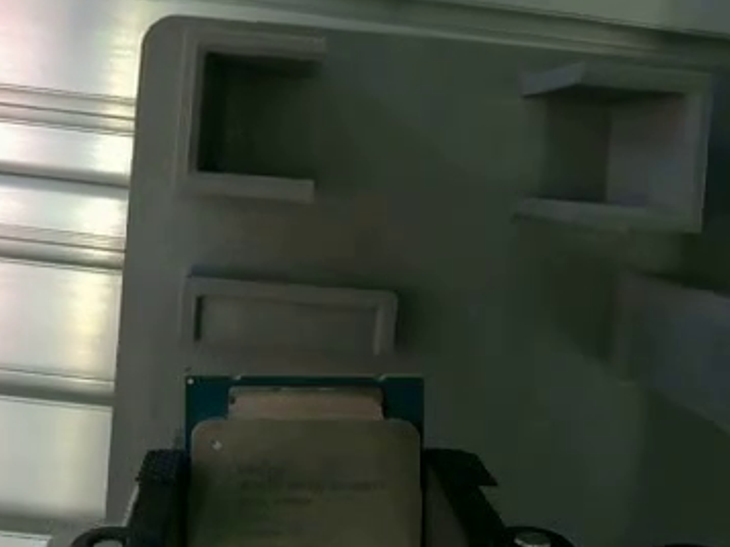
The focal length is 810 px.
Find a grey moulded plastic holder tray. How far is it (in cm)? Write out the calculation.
Pixel: (627, 129)
Edge pixels: (608, 228), (617, 67)
Size in the image = sqrt((617 - 608)^2 + (228 - 67)^2) = 161 px
True size ≈ 3.9 cm
Depth = focal length * true size / size in the image = 810 * 3.9 / 161 = 19.6 cm
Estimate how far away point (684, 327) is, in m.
0.199
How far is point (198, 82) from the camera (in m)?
0.189
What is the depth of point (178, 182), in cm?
18.7
